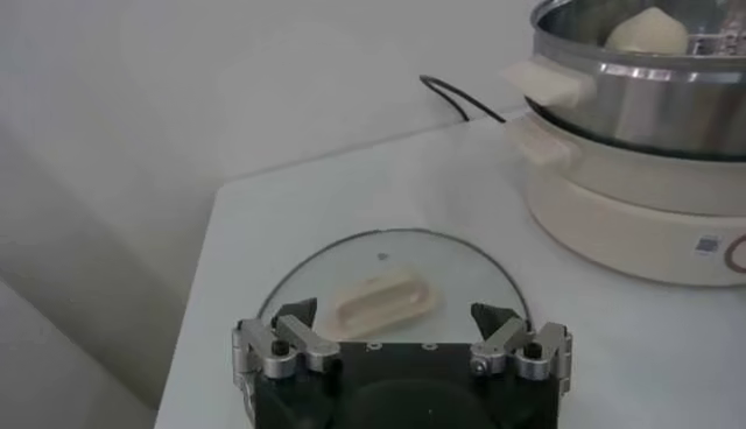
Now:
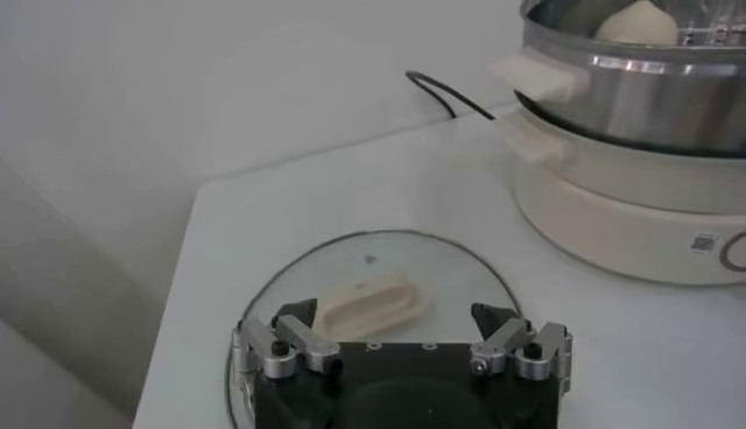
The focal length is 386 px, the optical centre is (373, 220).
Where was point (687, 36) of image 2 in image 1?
[697, 42]
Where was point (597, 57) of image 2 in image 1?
[604, 65]
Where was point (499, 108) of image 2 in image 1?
[510, 112]
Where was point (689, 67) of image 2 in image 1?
[694, 74]
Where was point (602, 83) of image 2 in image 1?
[608, 89]
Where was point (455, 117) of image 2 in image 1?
[467, 120]
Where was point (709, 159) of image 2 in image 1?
[712, 163]
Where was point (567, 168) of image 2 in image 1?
[575, 171]
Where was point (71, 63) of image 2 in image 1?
[101, 67]
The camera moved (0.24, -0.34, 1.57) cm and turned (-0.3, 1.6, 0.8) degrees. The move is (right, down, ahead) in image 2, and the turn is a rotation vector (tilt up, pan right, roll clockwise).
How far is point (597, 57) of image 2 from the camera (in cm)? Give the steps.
Same point in image 1: (604, 65)
Lens distortion: small
With the camera's turn undone = (604, 65) rotated by (0.3, -1.6, -0.8) degrees = (588, 62)
Disparity in x = 588 - 597 = -9 px, too small to triangulate
Depth ~ 27.5 cm
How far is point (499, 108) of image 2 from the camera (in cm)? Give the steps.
Same point in image 1: (510, 112)
Lens distortion: small
With the camera's turn undone = (510, 112) rotated by (0.3, -1.6, -0.8) degrees = (497, 109)
Disparity in x = 497 - 499 = -2 px, too small to triangulate
Depth ~ 70.3 cm
